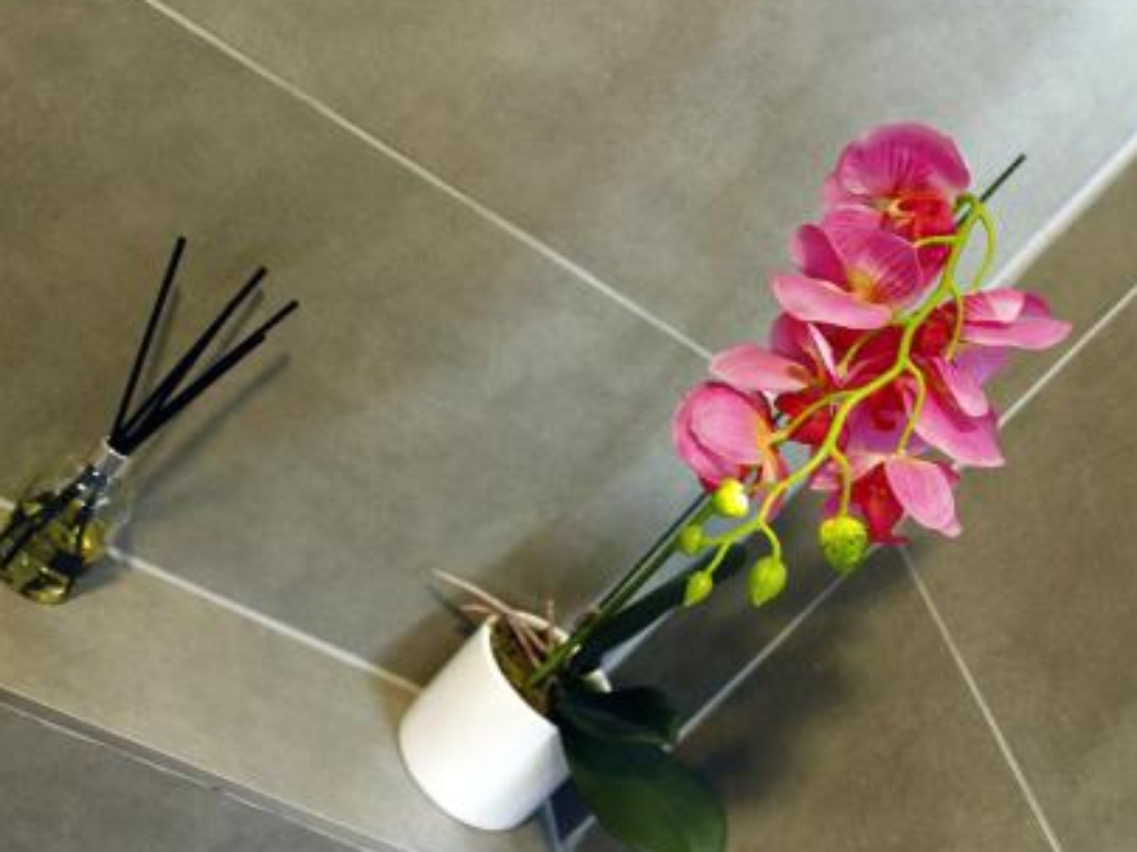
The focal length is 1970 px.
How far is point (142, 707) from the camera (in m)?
1.21
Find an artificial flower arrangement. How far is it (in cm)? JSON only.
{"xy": [750, 451], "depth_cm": 108.9}
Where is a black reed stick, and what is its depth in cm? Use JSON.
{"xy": [147, 336], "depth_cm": 118.2}
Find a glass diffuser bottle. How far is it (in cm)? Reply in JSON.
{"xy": [97, 479], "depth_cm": 120.3}
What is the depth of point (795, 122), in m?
1.25
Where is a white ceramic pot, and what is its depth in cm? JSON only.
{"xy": [479, 743], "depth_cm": 128.5}
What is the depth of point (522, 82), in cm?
120.3
